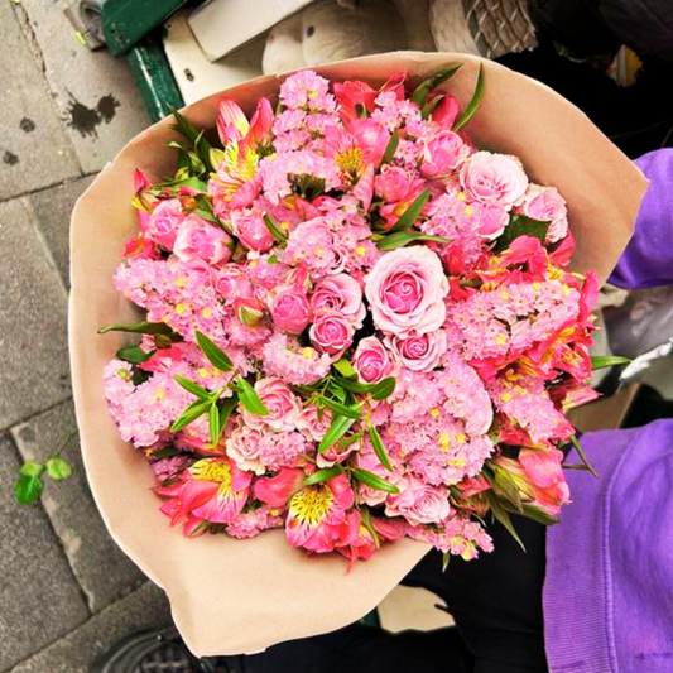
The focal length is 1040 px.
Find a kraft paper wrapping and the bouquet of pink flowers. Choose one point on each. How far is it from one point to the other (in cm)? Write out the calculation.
Kraft paper wrapping: at (267, 562), depth: about 77.2 cm
Bouquet of pink flowers: at (352, 323), depth: about 68.4 cm
Gap in the image plane: about 18.6 cm
Depth gap = 77.2 - 68.4 = 8.8 cm
Distance = sqrt(gap in the image plane^2 + depth gap^2) = sqrt(18.6^2 + 8.8^2) = 20.6 cm
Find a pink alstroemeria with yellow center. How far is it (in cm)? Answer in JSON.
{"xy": [239, 155], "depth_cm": 72.2}
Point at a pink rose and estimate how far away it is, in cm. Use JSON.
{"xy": [408, 291], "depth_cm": 67.4}
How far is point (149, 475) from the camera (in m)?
0.781
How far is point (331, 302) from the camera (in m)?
0.683
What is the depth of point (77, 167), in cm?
115.6
